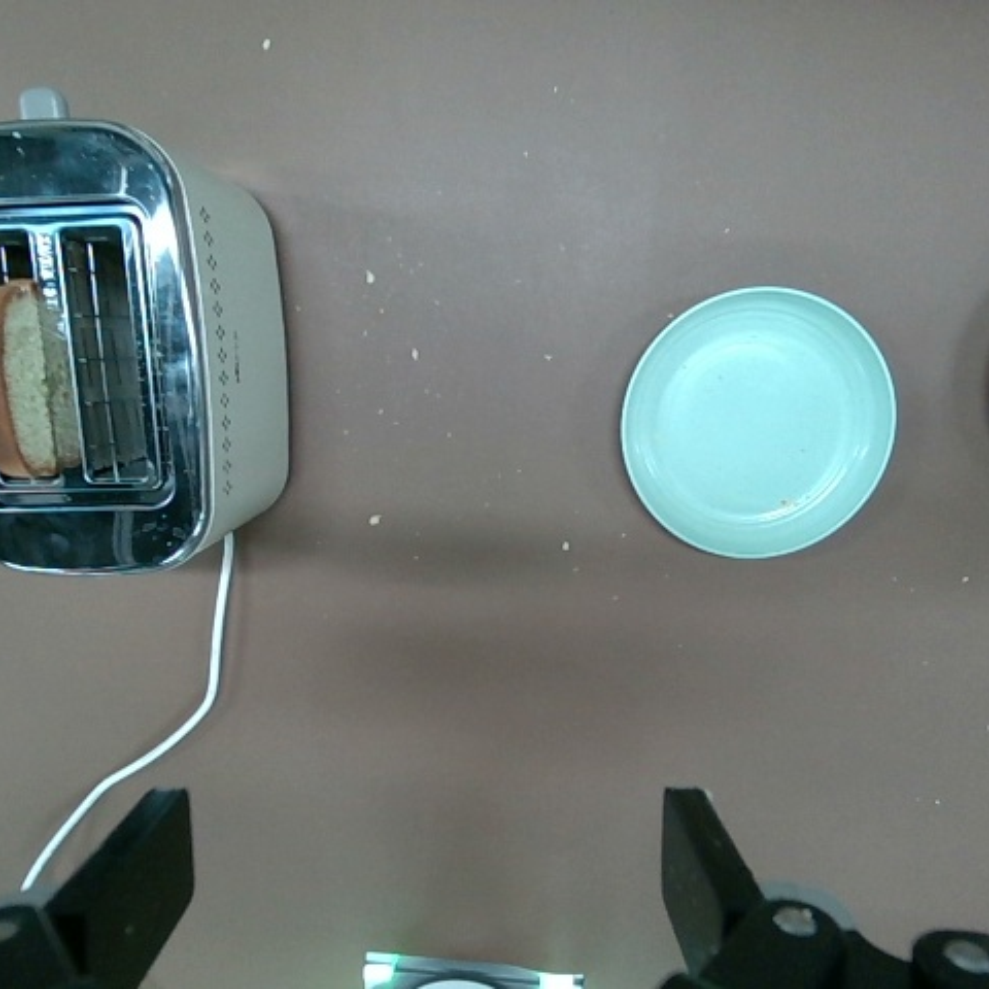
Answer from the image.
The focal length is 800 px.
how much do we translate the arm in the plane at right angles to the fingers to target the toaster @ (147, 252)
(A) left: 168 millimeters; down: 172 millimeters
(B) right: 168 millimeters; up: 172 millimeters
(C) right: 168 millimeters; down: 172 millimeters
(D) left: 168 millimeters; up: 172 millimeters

D

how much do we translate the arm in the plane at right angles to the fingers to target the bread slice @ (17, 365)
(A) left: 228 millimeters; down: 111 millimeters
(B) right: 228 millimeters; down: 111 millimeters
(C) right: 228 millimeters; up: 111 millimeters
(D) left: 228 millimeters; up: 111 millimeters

D

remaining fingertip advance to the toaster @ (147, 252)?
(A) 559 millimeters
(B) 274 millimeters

B

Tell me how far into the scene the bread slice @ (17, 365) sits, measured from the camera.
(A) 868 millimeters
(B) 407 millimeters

B

